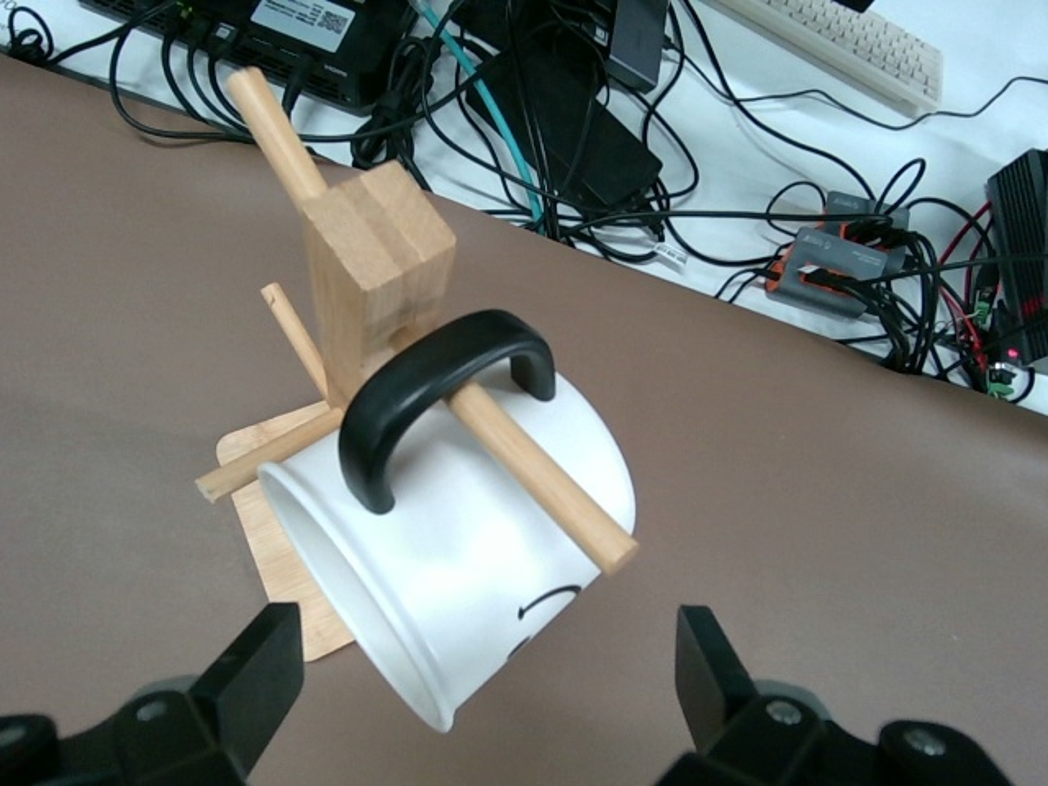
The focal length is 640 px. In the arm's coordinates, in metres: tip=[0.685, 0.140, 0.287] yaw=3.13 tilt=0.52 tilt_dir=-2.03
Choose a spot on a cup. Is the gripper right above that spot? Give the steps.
Cup: pixel (474, 565)
Spot straight below the gripper: (488, 639)
Offset right in the image ~ -0.005 m
Offset up in the image ~ 0.018 m
Image right, in the arm's axes = (cos(yaw), sin(yaw)) = (cos(3.13), sin(3.13)) = (-1.000, 0.012)
Image up, in the arm's axes = (-sin(yaw), cos(yaw)) = (-0.012, -1.000)
Move = offset right * image right + offset up * image up = -0.005 * (-1.000, 0.012) + 0.018 * (-0.012, -1.000) = (0.005, -0.018) m
New position = tip + move = (0.685, 0.140) + (0.005, -0.018) = (0.690, 0.122) m
Distance to move = sqrt(0.005**2 + (-0.018)**2) = 0.019 m
Lined up (within 0.02 m)? 0.019 < 0.02, so yes
